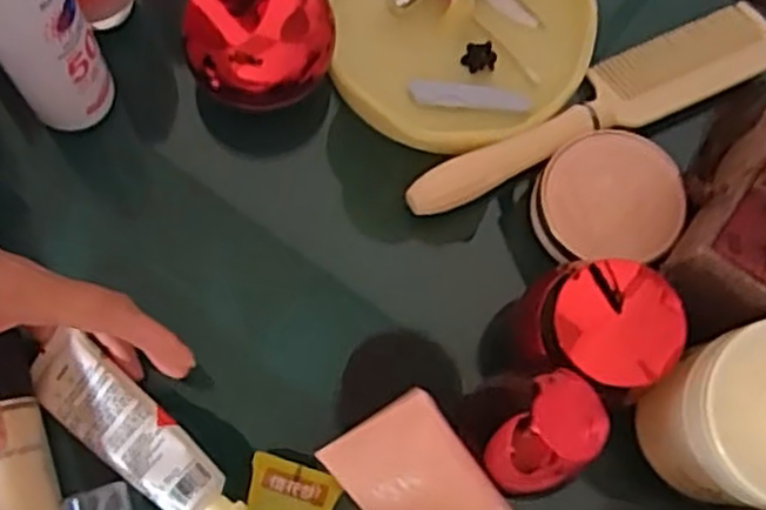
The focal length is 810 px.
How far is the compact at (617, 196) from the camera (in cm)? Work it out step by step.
Edge pixels: (529, 200), (687, 200)
Real size ≈ 8.0 cm
Size in the image = 687 − 529 = 158 px
Depth = focal length × real size / size in the image = 810 × 8.0 / 158 = 41.0 cm
